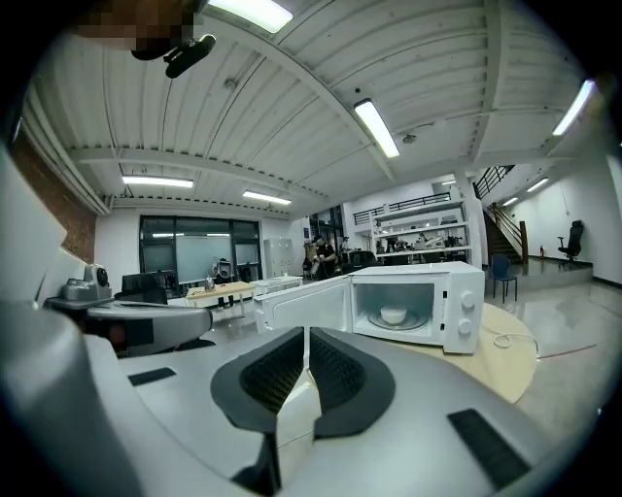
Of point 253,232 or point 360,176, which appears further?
point 253,232

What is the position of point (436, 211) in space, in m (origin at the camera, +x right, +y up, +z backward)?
(2.678, 0.931, -2.434)

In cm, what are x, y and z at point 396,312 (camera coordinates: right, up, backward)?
(32.6, -21.0, -48.3)

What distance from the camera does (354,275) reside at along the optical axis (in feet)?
1.764

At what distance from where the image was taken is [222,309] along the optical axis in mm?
3325

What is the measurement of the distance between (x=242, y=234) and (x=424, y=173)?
16.870 feet

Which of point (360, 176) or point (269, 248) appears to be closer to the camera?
point (360, 176)

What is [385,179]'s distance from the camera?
123.28 inches

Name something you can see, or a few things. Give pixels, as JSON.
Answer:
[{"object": "glass turntable", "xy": [394, 321]}]

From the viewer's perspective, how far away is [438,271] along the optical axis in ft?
1.141

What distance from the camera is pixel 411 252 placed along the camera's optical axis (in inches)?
103.03

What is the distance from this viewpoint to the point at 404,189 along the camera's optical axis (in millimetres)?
4785

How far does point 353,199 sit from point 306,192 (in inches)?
52.70

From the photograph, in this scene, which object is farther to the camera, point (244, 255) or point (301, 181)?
point (244, 255)

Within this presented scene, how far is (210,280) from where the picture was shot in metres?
1.805

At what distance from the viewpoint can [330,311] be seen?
18.52 inches

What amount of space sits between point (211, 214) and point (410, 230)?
4.953 meters

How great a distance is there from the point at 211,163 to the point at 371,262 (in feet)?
9.247
